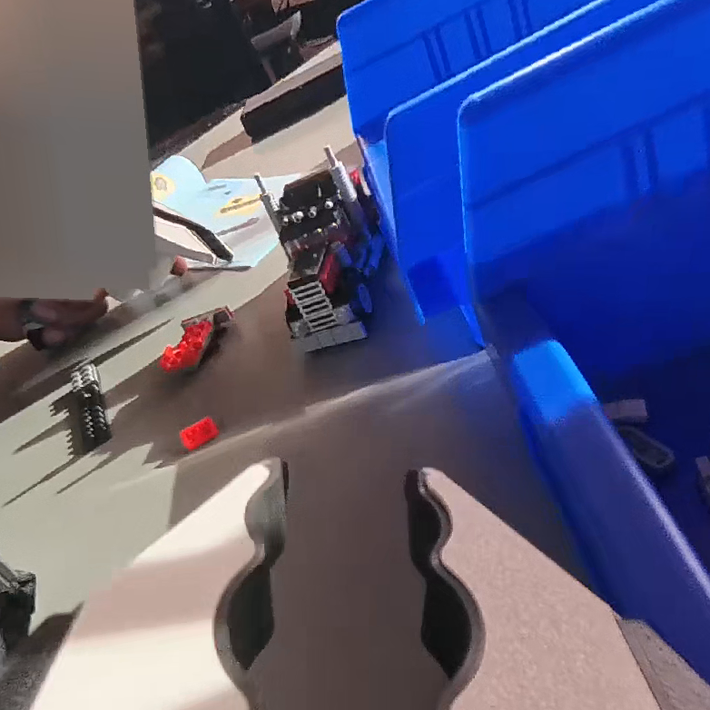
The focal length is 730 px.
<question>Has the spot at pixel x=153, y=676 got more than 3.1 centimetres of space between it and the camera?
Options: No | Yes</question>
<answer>Yes</answer>
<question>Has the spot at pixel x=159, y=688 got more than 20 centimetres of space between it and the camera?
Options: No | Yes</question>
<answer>No</answer>
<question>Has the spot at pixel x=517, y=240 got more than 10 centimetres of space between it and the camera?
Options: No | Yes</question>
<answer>Yes</answer>
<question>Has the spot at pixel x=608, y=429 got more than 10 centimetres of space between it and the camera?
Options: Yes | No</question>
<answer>Yes</answer>
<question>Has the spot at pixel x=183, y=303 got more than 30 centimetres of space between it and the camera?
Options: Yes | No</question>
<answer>Yes</answer>
